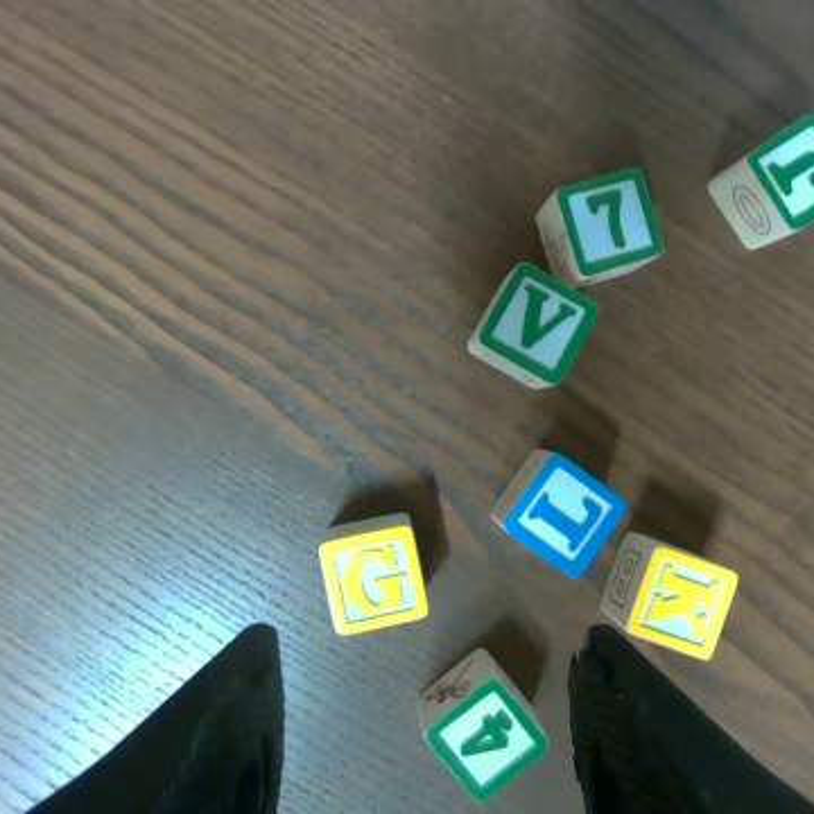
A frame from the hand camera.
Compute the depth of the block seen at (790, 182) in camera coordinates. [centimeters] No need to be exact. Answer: I'd say 24 centimetres.
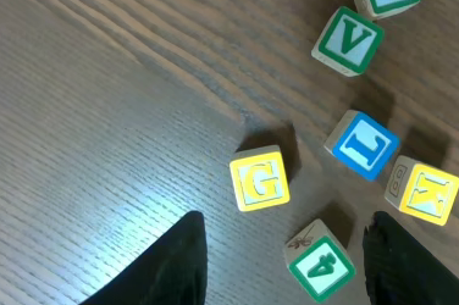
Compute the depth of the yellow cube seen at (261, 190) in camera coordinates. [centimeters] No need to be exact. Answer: I'd say 23 centimetres.
